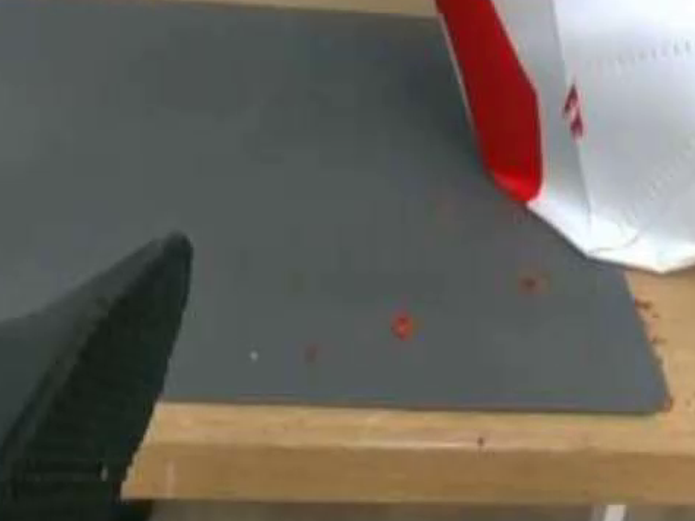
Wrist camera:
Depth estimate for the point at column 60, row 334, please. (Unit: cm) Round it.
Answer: The depth is 9cm.
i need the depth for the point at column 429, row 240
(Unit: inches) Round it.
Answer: The camera is 14in from the point at column 429, row 240.
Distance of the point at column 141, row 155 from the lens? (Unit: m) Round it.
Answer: Roughly 0.41m from the viewpoint.
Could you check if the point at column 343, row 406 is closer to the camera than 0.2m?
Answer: no
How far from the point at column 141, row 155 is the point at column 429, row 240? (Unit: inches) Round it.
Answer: Somewhere around 7in.
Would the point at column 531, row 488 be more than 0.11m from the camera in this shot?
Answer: yes
